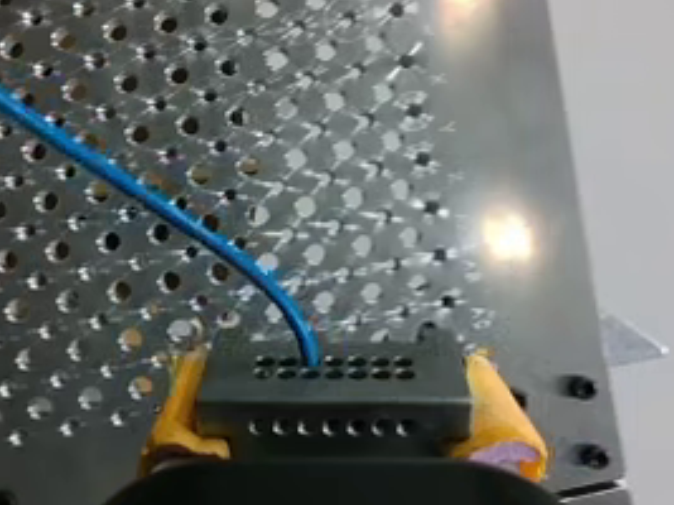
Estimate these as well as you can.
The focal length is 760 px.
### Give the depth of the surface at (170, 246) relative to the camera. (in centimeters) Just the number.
30.2

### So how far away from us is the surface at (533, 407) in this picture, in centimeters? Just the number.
32.0

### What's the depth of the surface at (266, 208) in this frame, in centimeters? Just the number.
30.5

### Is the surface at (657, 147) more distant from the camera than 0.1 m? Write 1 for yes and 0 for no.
1

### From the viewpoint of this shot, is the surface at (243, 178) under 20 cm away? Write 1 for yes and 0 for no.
0

